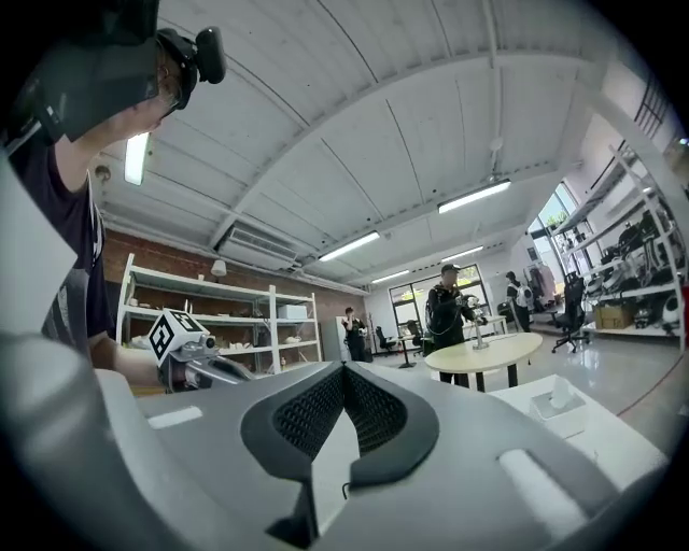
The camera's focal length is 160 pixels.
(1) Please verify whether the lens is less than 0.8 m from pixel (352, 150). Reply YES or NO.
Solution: NO.
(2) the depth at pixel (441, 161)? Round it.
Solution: About 1.6 m.
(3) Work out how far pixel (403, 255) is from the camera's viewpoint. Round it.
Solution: About 4.2 m.
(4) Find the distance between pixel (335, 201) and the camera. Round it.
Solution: About 2.2 m.
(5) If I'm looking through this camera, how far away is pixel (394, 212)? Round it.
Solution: About 2.5 m.
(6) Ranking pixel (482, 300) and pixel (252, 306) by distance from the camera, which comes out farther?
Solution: Pixel (482, 300).
